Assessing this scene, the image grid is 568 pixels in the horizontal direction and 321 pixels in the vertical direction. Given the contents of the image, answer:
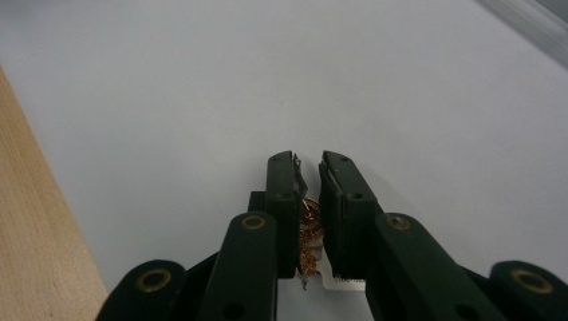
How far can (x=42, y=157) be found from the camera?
0.468ft

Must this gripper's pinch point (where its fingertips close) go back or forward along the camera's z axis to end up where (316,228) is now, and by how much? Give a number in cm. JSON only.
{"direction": "back", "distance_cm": 1.8}

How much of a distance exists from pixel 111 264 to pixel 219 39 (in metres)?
0.109

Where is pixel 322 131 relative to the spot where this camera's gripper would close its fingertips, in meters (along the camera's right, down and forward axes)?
(0.008, -0.021, 0.012)

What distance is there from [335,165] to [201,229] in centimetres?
5.8

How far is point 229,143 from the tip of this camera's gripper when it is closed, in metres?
0.037

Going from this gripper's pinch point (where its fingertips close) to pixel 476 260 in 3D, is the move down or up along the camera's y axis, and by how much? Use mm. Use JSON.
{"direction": "down", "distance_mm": 28}

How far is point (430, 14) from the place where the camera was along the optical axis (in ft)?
0.472

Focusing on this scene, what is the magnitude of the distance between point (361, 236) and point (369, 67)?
0.294 ft

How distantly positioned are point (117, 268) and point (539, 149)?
17.5 cm

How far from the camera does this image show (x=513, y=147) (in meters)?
0.120

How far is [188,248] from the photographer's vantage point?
0.363 feet

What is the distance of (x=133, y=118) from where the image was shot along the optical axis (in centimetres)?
12.9

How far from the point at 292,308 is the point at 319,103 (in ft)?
0.270

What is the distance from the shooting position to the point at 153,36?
0.143 m

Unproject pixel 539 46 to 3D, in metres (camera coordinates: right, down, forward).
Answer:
(0.120, -0.054, 0.136)

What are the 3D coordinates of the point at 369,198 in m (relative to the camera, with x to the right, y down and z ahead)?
(0.022, 0.009, 0.073)

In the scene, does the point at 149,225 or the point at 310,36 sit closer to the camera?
the point at 149,225

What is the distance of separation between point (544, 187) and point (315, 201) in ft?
0.307

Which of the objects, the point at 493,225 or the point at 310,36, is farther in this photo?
the point at 310,36

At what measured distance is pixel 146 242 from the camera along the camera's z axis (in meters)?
0.111

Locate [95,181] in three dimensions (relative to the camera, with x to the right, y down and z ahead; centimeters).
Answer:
(-7.7, 0.8, 12.0)

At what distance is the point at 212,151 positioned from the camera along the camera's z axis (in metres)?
0.123

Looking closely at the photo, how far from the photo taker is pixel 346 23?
0.469ft
